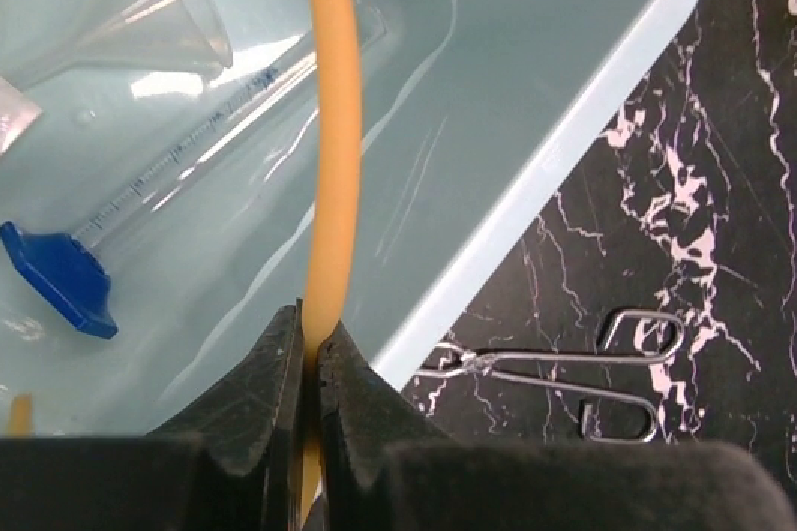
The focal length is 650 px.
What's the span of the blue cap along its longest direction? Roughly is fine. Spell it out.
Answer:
Five centimetres
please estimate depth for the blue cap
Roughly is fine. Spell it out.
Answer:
Twenty-three centimetres
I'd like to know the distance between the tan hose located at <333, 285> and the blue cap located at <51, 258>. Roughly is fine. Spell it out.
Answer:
Fifteen centimetres
